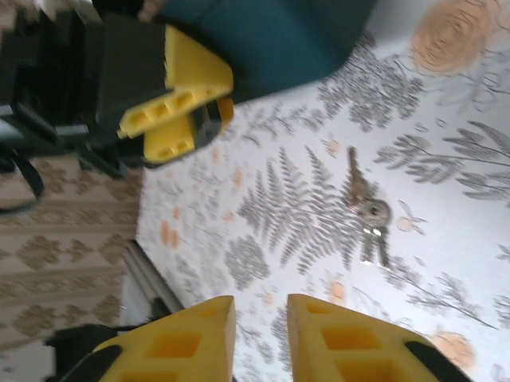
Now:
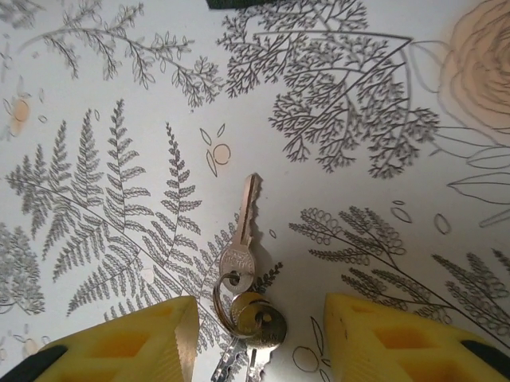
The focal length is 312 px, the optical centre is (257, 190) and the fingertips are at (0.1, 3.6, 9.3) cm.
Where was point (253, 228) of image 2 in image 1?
[358, 172]
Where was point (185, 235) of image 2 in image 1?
[328, 193]
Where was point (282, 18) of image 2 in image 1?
[341, 75]
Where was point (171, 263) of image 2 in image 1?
[326, 210]
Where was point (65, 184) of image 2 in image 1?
[265, 199]
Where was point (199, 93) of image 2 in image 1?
[316, 125]
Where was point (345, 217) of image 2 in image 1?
[396, 143]
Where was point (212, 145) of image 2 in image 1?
[329, 144]
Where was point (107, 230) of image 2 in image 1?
[291, 211]
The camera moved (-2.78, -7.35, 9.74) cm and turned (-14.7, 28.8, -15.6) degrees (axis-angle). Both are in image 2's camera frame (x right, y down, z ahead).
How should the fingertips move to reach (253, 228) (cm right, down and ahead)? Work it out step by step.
Same point in image 1: (358, 172)
Lens distortion: small
Without the rotation = (358, 172) rotated by (14.7, -28.8, 15.6) degrees = (211, 97)
Shift in y = 97 - 228 = -131 px
Pixels from centre = 97 - 190 = -93 px
Depth = (focal length * move down - pixels from centre * move ahead) / shift = (312 * (-7.35) - (-93) * 9.74) / (-131) = (-2293.2 - (-905.82)) / (-131) = -1387.38 / (-131) = 10.6 cm
Right of the camera = (x - centre x) * depth / focal length = (253 - 257) * 10.6 / 312 = -0.1 cm
Down from the camera = (y - centre y) * depth / focal length = (228 - 190) * 10.6 / 312 = 1.3 cm
Offset = (right, down, depth) - fingertips = (-0.1, 1.3, 10.6) - (0.1, 3.6, 9.3) = (-0.2, -2.3, 1.3) cm
Between the fingers? no
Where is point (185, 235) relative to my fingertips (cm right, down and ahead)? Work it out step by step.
Same point in image 1: (328, 193)
Lens distortion: small
Without the rotation = (328, 193) rotated by (14.7, -28.8, 15.6) degrees = (177, 108)
Shift in y = 108 - 235 = -127 px
Pixels from centre = 108 - 190 = -82 px
Depth = (focal length * move down - pixels from centre * move ahead) / shift = (312 * (-7.35) - (-82) * 9.74) / (-127) = (-2293.2 - (-798.68)) / (-127) = -1494.52 / (-127) = 11.8 cm
Right of the camera = (x - centre x) * depth / focal length = (185 - 257) * 11.8 / 312 = -2.7 cm
Down from the camera = (y - centre y) * depth / focal length = (235 - 190) * 11.8 / 312 = 1.7 cm
Offset = (right, down, depth) - fingertips = (-2.7, 1.7, 11.8) - (0.1, 3.6, 9.3) = (-2.8, -1.9, 2.5) cm
Between the fingers? no
